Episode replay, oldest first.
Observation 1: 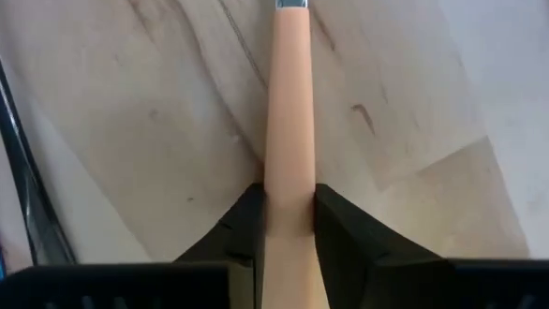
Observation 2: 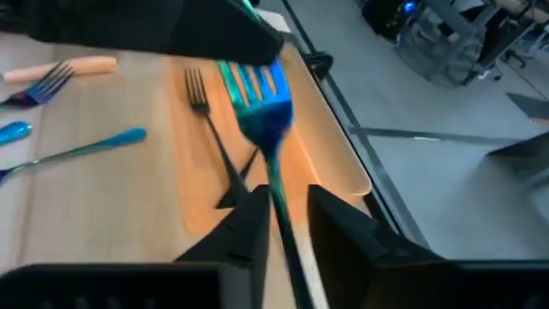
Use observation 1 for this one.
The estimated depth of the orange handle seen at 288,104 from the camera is 9 centimeters.
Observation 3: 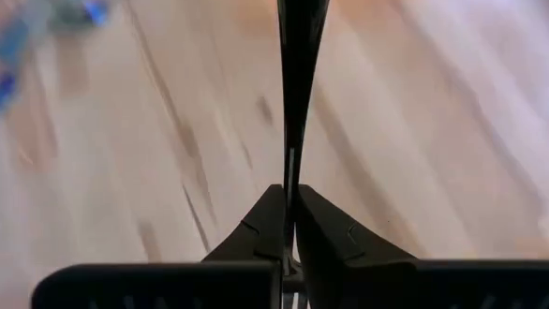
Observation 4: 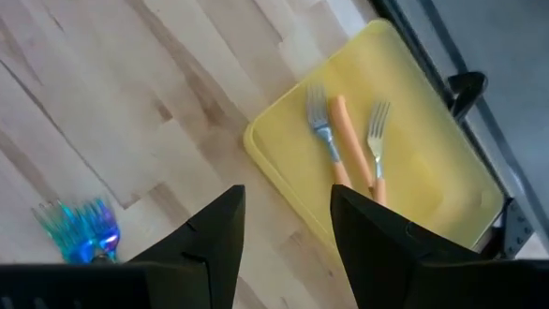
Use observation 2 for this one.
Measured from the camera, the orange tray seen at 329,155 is 38 centimeters away.
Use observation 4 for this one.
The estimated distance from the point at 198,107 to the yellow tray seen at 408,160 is 26 centimeters.
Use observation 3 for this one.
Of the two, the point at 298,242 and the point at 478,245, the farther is the point at 478,245.
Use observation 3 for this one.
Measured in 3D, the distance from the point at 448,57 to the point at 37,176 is 35 centimeters.
